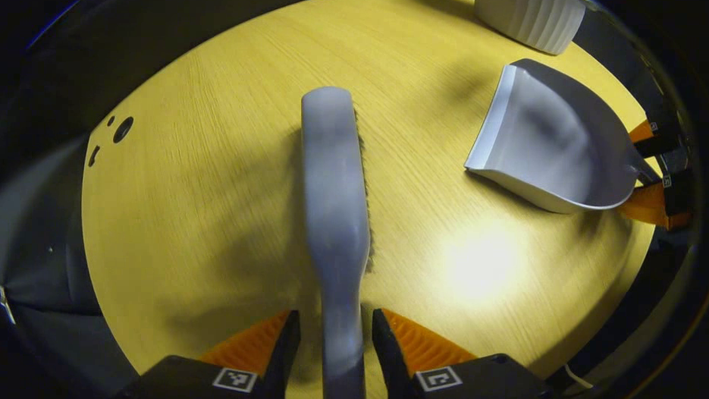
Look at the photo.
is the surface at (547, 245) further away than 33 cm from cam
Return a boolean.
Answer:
false
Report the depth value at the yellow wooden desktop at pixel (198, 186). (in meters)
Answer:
Depth: 0.191 m.
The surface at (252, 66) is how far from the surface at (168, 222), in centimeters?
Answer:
roughly 22.2 cm
